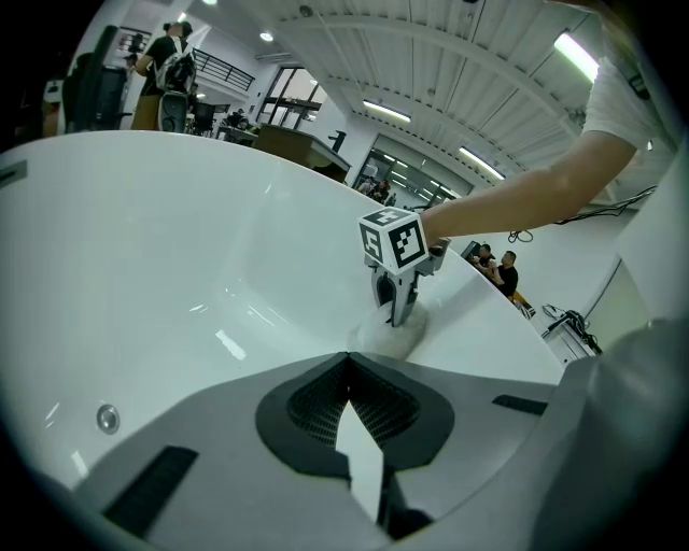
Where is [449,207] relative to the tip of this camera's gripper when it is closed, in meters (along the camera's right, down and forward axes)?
(0.161, -0.163, 0.117)

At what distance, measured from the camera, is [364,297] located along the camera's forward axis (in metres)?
0.477

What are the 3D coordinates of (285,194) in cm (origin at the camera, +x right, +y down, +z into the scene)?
(-18.1, -24.4, 45.0)

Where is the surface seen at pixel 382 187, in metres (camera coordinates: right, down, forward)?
(1.169, -2.726, 4.693)

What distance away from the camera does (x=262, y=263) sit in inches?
19.42

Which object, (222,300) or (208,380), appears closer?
(208,380)

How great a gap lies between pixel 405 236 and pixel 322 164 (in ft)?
4.128

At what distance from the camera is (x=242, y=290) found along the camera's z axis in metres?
0.505

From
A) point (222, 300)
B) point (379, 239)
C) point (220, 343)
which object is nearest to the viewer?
point (379, 239)

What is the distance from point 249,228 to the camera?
0.462m

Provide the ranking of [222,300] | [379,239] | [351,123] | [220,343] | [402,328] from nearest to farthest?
[379,239]
[402,328]
[220,343]
[222,300]
[351,123]

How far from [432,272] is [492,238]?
5440 millimetres

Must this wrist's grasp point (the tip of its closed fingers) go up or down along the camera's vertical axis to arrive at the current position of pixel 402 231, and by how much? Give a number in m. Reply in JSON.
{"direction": "up", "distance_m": 0.109}

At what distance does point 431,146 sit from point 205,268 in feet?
20.124

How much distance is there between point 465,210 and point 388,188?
5.484 meters

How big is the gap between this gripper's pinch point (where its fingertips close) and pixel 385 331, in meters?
0.199

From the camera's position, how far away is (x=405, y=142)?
415.3 cm

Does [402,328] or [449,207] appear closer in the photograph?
[449,207]

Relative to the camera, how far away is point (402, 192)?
16.197 feet

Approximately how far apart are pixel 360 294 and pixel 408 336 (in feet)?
0.685

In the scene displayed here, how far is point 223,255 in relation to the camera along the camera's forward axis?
0.417 metres

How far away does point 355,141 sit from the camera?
4.542 meters

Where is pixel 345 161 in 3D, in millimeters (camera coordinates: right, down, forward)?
(-3, -982, 1254)

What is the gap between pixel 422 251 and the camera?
218 millimetres

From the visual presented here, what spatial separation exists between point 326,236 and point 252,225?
24.6 centimetres

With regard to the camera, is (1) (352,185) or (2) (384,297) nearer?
(2) (384,297)

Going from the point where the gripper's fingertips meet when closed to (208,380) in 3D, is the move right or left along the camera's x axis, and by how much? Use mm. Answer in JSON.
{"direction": "left", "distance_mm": 350}
